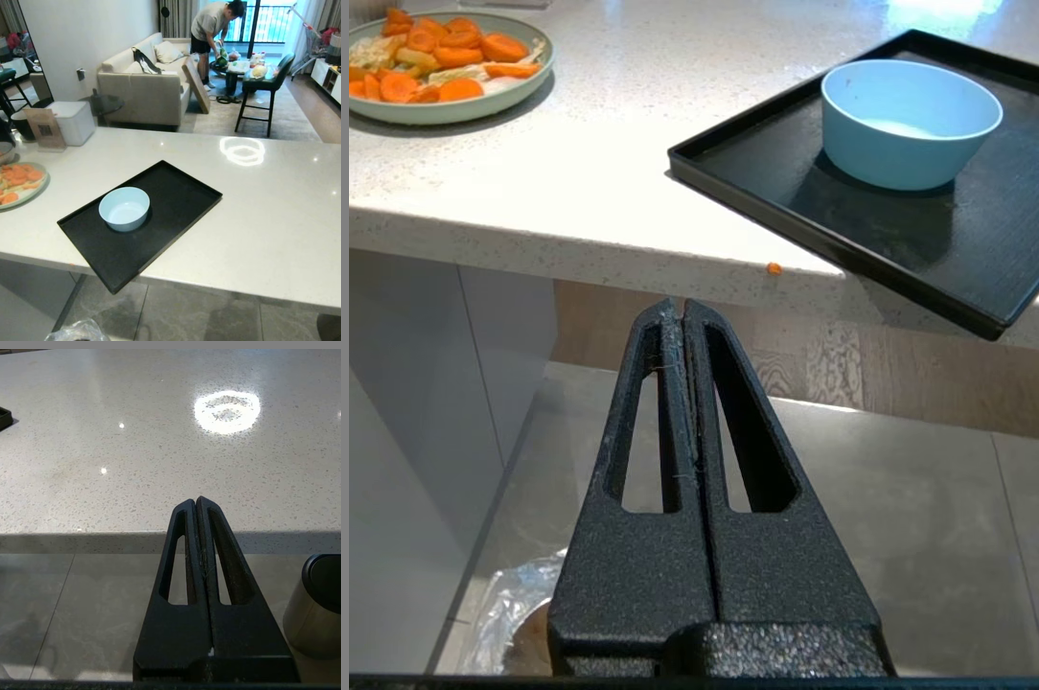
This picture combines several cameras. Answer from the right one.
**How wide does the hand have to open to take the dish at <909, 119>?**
113 mm.

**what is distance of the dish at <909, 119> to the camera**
474 mm.

